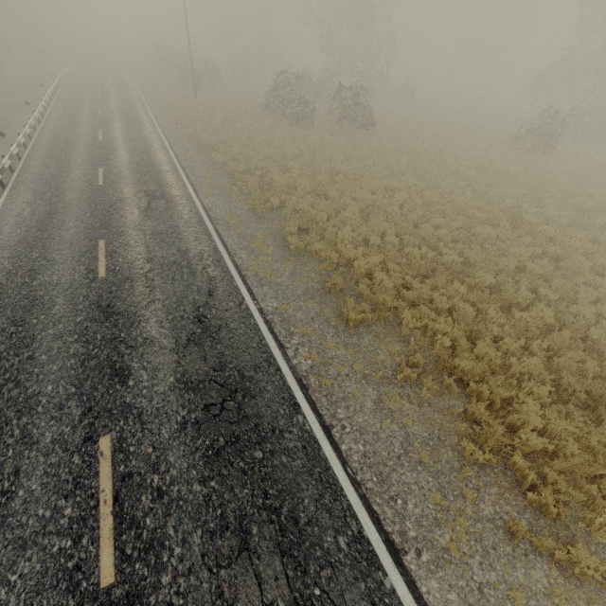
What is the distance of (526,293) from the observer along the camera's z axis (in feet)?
30.9

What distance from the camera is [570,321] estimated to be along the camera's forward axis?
28.0ft

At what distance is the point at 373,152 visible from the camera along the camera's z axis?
18.9 meters

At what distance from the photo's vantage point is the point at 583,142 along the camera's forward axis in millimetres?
24531

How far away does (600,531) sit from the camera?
4930 mm

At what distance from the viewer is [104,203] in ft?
40.7

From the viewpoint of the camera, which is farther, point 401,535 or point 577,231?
point 577,231

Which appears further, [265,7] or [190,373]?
[265,7]

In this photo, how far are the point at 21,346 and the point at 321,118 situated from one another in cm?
2675

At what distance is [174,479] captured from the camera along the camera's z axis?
5094mm

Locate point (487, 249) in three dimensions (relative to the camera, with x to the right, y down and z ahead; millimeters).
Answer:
(6520, -1894, 10727)

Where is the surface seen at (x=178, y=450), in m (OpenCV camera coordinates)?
(-2.24, 2.65, 5.45)

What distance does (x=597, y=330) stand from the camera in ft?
26.4

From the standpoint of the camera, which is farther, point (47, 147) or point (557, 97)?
point (557, 97)

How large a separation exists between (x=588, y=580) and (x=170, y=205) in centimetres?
1516

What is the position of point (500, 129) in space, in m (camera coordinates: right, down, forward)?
(16.25, -14.30, 24.94)

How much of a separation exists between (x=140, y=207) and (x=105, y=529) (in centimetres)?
1120

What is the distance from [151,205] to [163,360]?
831cm

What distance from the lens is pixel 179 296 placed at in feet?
27.8

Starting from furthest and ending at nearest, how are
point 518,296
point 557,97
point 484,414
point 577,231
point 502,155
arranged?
point 557,97, point 502,155, point 577,231, point 518,296, point 484,414

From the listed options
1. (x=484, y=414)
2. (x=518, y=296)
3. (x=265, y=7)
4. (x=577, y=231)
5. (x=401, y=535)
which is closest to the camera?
(x=401, y=535)
